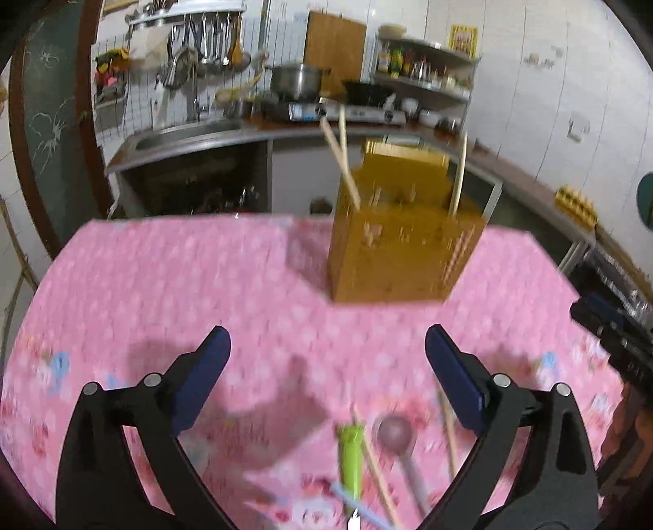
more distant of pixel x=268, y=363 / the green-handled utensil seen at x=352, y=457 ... pixel x=268, y=363
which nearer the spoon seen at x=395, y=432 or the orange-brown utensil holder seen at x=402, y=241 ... the spoon
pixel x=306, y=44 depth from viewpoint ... 1.08 metres
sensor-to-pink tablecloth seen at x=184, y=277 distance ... 0.28 metres
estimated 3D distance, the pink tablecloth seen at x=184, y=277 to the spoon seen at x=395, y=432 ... 0.29 metres
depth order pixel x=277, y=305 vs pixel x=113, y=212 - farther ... pixel x=113, y=212
